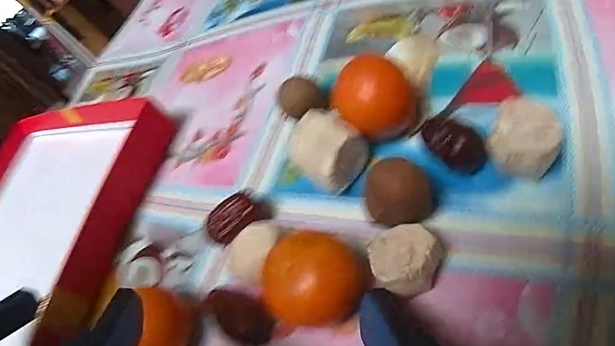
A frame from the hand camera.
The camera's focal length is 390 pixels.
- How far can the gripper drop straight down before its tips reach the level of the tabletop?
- Approximately 0.7 in.
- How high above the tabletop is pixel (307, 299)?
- Approximately 0.8 in.
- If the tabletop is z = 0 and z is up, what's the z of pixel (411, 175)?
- Approximately 0.7 in.
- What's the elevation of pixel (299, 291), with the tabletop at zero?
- Approximately 0.9 in.
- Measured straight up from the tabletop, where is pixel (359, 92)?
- Approximately 1.1 in.
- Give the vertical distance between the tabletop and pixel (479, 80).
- Approximately 0.0 in.
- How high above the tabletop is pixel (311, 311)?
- Approximately 0.7 in.
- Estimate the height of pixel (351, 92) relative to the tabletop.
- Approximately 1.0 in.
